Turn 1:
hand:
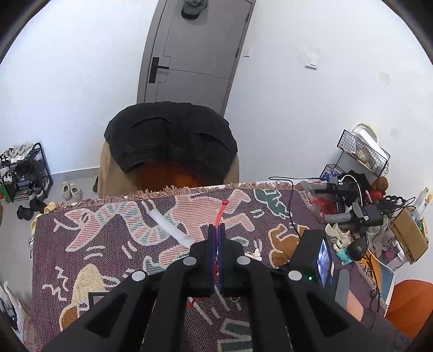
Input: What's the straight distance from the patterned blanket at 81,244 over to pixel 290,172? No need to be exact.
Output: Approx. 115 cm
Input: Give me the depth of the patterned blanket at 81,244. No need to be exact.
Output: Approx. 23 cm
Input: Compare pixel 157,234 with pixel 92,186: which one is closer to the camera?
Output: Pixel 157,234
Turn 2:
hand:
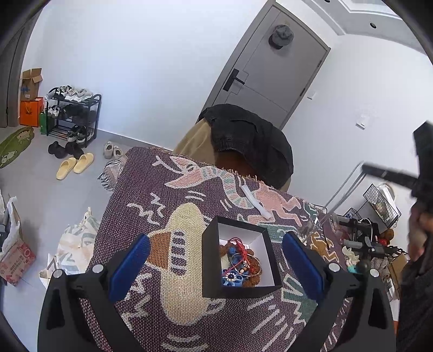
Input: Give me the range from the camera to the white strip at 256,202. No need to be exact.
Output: Approx. 44 cm
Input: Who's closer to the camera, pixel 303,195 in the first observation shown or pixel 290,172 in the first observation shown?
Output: Pixel 303,195 in the first observation shown
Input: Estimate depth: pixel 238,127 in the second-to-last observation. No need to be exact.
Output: Approx. 150 cm
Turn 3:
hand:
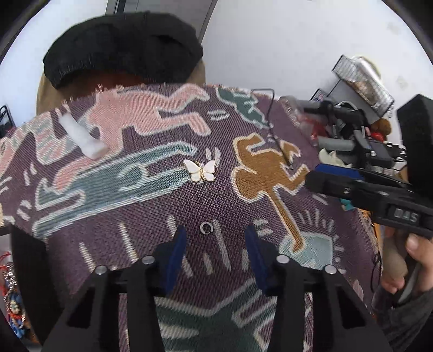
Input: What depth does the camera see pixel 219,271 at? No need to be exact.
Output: Approx. 15 cm
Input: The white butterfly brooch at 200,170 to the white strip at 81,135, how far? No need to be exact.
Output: Approx. 18 cm
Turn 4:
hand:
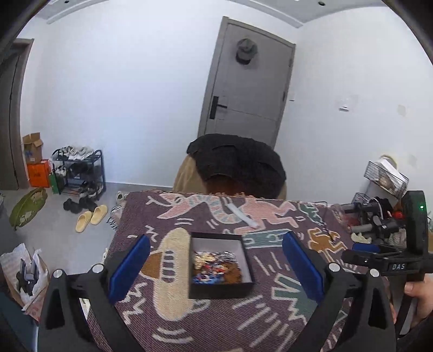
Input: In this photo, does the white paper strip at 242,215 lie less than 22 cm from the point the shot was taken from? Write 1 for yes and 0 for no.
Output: 0
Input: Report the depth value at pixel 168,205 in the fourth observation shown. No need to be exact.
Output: Approx. 46 cm
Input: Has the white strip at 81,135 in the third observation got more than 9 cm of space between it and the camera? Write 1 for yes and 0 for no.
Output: 1
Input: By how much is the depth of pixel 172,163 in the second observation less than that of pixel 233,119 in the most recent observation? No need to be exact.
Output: 124 cm
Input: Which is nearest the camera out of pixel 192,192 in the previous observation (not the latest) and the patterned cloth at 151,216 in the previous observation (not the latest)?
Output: The patterned cloth at 151,216 in the previous observation (not the latest)
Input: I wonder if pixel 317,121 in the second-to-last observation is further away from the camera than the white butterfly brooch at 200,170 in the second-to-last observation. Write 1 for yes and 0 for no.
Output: 1
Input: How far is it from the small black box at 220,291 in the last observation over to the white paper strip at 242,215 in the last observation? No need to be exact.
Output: Approx. 28 cm
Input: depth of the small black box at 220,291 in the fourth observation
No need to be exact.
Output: Approx. 23 cm
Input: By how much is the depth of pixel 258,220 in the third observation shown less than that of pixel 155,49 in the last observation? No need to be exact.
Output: 92 cm
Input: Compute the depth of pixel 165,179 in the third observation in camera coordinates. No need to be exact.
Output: Approx. 18 cm
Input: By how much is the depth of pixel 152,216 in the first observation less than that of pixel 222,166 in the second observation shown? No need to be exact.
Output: 29 cm
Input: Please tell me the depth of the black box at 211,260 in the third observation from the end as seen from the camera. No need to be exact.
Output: Approx. 22 cm
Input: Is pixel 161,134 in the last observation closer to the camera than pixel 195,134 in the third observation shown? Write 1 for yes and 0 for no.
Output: 0
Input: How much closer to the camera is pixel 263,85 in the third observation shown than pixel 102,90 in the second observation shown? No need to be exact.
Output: 29 cm
